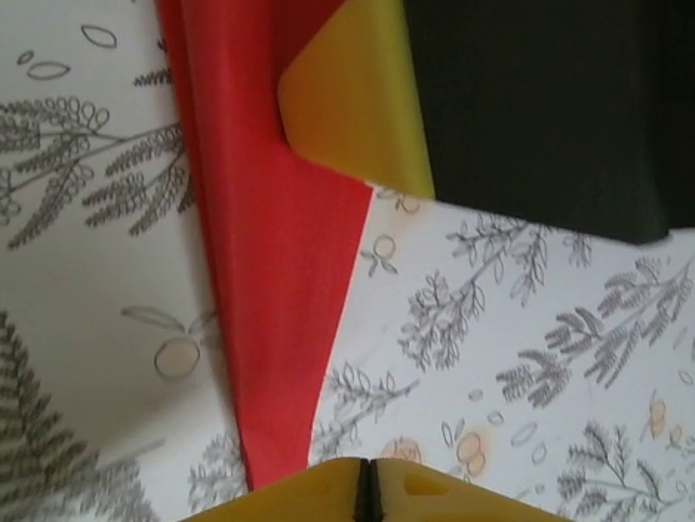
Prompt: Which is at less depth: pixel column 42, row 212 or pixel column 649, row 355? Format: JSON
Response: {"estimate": "pixel column 42, row 212"}

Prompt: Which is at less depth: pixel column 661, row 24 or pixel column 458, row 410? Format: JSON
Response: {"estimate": "pixel column 661, row 24"}

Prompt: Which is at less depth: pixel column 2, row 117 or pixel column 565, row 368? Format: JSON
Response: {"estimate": "pixel column 2, row 117"}

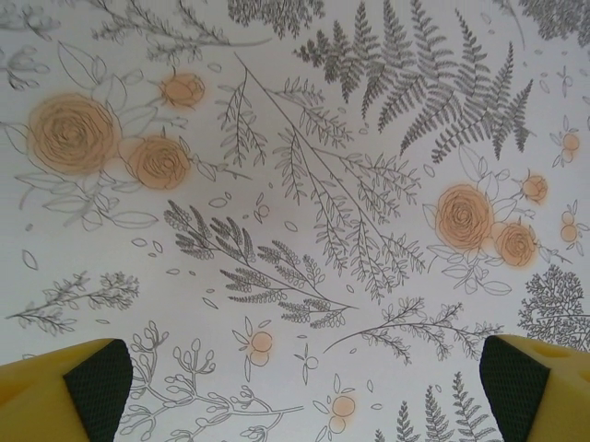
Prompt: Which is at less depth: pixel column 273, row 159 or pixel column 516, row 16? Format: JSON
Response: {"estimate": "pixel column 273, row 159"}

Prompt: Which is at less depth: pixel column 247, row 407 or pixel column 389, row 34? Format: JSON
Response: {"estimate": "pixel column 247, row 407"}

